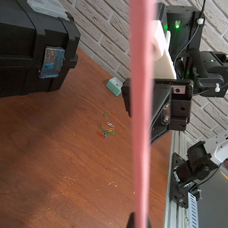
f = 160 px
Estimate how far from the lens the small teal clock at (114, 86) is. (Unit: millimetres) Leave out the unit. 624
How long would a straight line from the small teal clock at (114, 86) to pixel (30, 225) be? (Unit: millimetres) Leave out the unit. 468
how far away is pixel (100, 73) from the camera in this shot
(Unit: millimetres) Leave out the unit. 679
